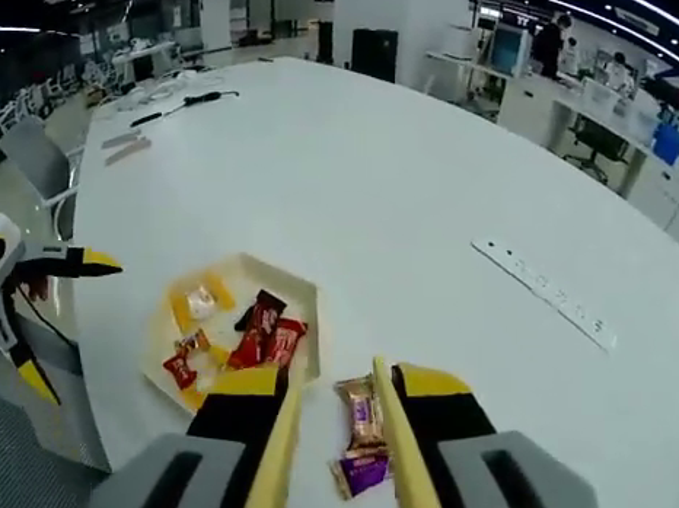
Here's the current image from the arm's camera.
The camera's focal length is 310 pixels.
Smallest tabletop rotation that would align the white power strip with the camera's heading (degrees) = 44
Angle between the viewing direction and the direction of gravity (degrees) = 44
